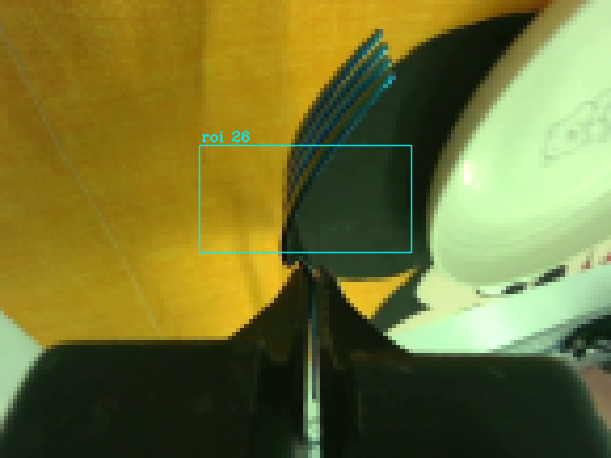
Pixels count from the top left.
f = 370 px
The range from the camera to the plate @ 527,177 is 8.0 inches.
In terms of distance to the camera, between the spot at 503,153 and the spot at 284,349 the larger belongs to the spot at 503,153.
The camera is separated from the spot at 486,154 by 6.8 inches.
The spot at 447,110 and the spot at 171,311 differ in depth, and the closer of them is the spot at 447,110.
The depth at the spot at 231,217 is 6.0 inches.
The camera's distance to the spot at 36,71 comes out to 3.7 inches.
